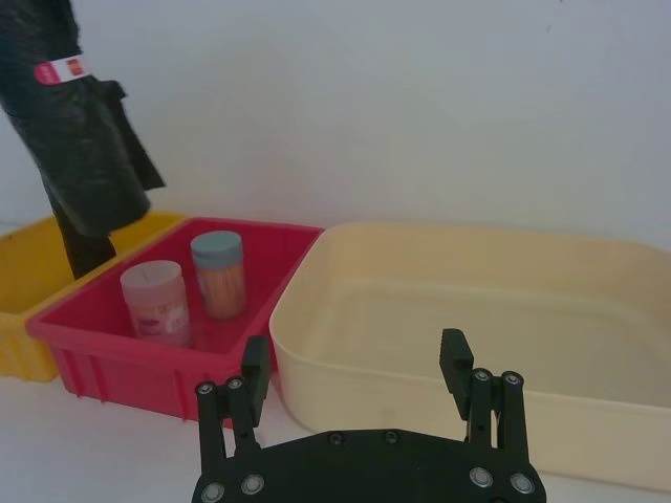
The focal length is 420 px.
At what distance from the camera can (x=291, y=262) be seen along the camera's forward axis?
493 millimetres

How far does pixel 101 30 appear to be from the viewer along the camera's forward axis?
51.1 cm

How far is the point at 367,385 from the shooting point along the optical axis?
25.4cm

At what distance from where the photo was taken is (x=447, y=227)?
1.535ft

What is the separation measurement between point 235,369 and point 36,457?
161mm

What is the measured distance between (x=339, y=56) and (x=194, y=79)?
185mm

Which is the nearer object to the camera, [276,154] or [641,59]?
[641,59]

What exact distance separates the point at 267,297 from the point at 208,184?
19.5 centimetres

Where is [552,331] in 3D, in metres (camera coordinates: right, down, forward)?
(0.218, 0.082, 0.415)

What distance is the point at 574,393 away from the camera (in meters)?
0.340

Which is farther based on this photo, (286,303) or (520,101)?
(520,101)

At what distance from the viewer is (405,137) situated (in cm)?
48.1

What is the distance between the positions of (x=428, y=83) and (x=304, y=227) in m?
0.212

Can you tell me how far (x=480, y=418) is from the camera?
13.1 cm

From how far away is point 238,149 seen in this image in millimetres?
532

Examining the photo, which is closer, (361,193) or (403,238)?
(403,238)

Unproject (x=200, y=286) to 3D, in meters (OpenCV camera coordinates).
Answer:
(-0.137, 0.036, 0.418)

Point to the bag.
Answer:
(79, 146)
